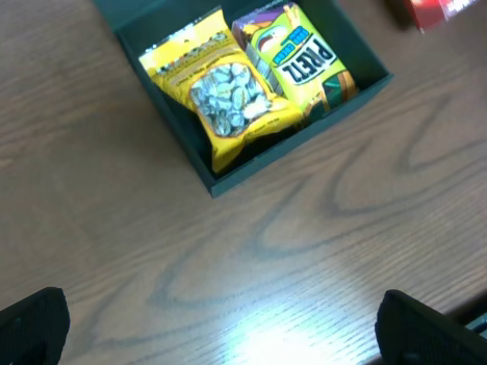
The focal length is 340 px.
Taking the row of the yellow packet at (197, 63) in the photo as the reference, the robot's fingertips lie below it.
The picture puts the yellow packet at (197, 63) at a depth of 359 mm.
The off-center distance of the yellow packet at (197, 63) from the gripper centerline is 24 mm left.
